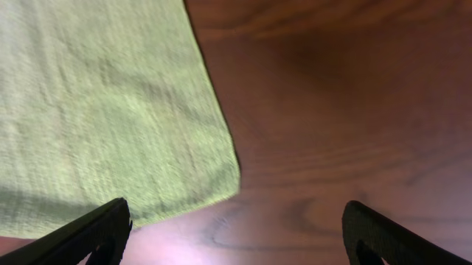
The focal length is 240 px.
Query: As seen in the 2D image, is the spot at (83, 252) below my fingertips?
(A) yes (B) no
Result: A
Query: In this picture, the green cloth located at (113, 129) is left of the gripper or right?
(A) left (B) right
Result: A
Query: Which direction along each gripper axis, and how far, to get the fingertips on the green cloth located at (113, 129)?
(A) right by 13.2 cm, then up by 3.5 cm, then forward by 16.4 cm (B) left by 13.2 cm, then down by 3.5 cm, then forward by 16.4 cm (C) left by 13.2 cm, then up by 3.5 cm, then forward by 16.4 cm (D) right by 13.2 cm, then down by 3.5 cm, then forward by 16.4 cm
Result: B
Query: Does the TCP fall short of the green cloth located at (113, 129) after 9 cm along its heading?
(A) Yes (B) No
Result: A
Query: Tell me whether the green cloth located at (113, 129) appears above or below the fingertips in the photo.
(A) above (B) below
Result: A
